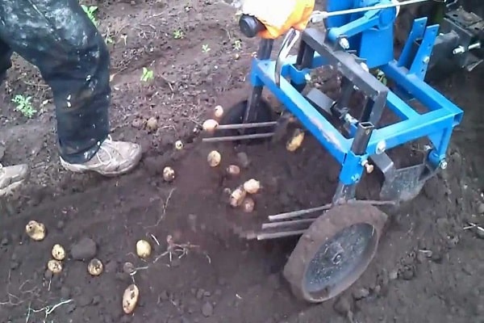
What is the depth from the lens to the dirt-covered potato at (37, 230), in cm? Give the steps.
Edge pixels: (25, 230), (46, 230)
Physical span across the view ≈ 7.8 cm
Apparent span = 46 - 25 = 21 px
Focal length ≈ 630 px
Distance from the camera = focal length * physical span / apparent span = 630 * 7.8 / 21 = 234.0 cm
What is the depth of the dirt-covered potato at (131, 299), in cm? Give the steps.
Edge pixels: (133, 283), (126, 313)
Physical span across the view ≈ 10.6 cm
Apparent span = sqrt((133 - 126)^2 + (313 - 283)^2) = 31 px
Distance from the camera = focal length * physical span / apparent span = 630 * 10.6 / 31 = 215.4 cm
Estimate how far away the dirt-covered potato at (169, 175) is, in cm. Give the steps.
Edge pixels: (168, 166), (168, 181)
Physical span across the view ≈ 6.1 cm
Apparent span = 181 - 166 = 15 px
Distance from the camera = focal length * physical span / apparent span = 630 * 6.1 / 15 = 256.2 cm
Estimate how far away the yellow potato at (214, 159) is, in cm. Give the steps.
Edge pixels: (214, 150), (214, 166)
Physical span across the view ≈ 6.5 cm
Apparent span = 166 - 150 = 16 px
Distance from the camera = focal length * physical span / apparent span = 630 * 6.5 / 16 = 255.9 cm
